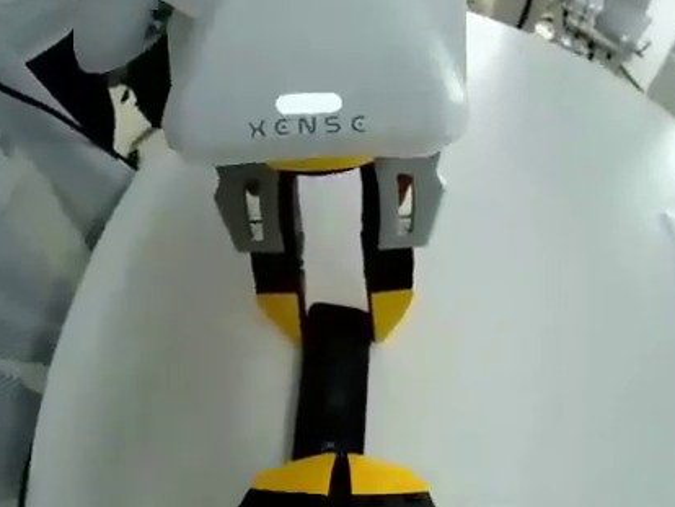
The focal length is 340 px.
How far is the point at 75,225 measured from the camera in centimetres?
22.9

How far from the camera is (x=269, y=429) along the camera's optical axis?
0.559 feet

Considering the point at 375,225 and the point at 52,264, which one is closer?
the point at 375,225

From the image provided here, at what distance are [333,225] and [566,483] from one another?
0.799 feet

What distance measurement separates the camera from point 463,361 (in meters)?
0.194

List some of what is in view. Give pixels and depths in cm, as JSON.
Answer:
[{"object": "remote control", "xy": [331, 382], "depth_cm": 16.9}]

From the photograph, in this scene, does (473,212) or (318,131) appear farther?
(473,212)

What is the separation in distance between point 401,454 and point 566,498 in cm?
12.6

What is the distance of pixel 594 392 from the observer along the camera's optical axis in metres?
0.182

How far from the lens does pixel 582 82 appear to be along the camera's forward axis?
424 millimetres

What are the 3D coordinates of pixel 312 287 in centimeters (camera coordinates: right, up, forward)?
(-1.6, -2.2, 21.5)

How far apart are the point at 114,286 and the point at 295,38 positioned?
23.0 cm

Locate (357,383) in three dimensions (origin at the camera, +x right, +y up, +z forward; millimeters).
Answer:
(11, -69, 172)

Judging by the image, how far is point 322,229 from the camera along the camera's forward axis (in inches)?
9.35

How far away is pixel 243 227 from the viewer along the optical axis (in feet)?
0.469

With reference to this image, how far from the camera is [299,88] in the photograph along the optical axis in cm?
4.9

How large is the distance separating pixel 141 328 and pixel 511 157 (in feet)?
1.114

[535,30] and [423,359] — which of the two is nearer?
[423,359]
